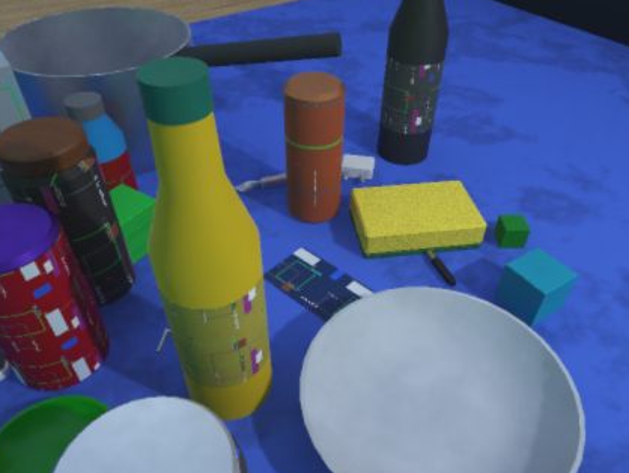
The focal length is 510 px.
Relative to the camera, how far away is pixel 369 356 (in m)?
0.379

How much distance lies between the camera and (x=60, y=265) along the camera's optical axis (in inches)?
12.51

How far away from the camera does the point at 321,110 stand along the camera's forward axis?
430mm

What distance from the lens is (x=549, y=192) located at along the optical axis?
0.555m

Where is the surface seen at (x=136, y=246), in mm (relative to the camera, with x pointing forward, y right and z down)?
(460, -158, 9)

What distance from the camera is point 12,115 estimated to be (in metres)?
0.415

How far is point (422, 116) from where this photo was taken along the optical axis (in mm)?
555

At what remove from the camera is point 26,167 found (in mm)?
333

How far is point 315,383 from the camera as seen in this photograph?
0.341 m

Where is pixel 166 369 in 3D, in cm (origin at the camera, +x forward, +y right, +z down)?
(37.9, -11.0, 9.9)

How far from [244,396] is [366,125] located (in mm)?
424

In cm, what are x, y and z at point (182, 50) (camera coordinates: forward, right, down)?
(54.4, -13.5, -19.1)

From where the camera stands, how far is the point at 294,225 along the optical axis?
509 millimetres
